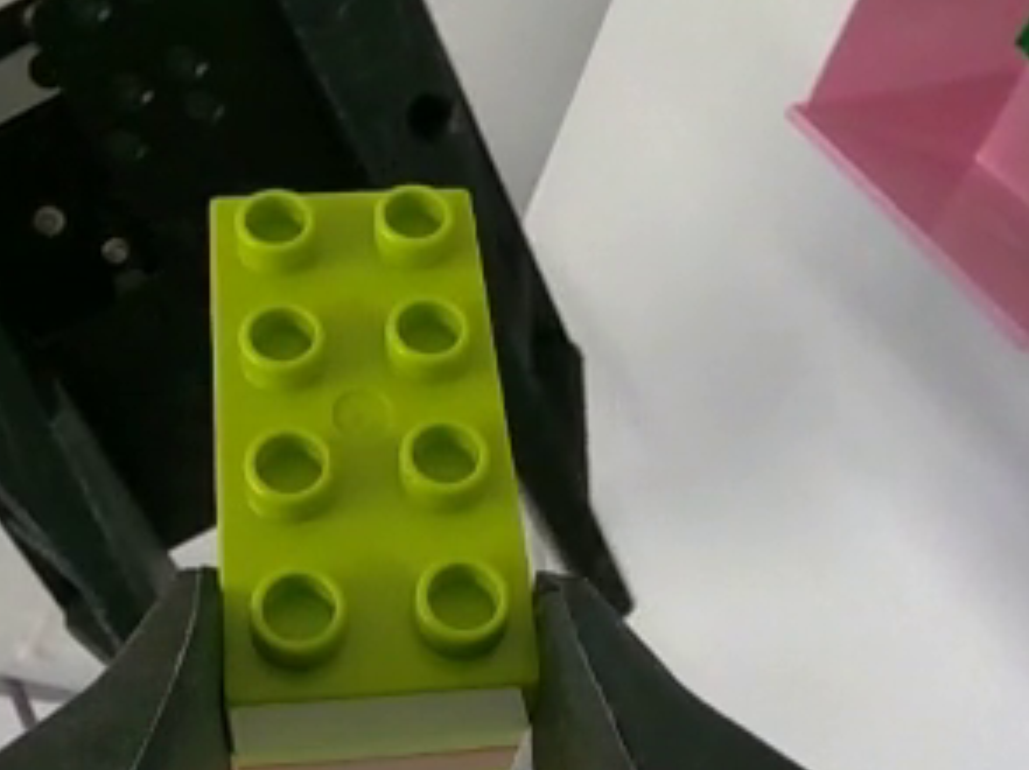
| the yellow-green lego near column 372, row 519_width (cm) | 3 |
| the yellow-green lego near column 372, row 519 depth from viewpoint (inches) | 5 |
